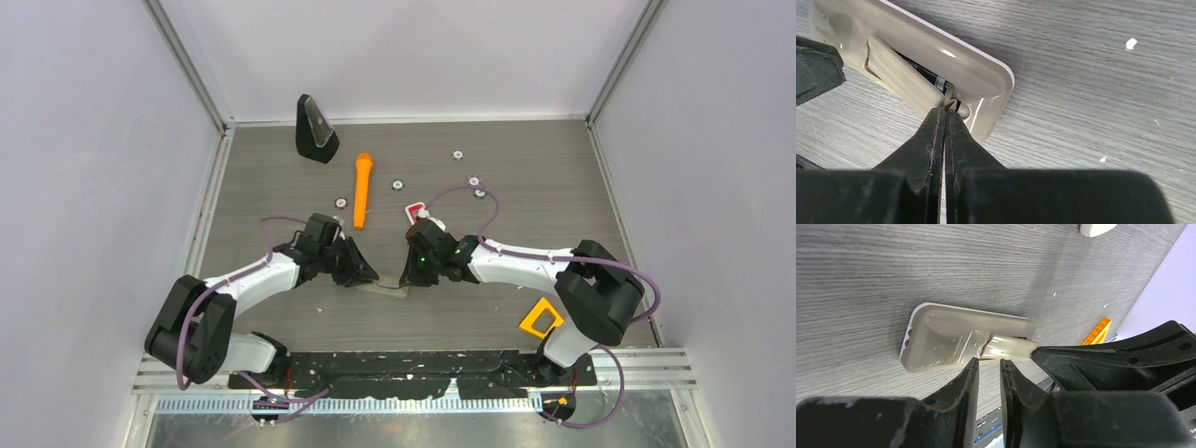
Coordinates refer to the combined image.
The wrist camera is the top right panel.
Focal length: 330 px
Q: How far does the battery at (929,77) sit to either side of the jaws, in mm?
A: Roughly 8 mm to the left for the battery at (929,77).
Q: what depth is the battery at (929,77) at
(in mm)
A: 162 mm or so.
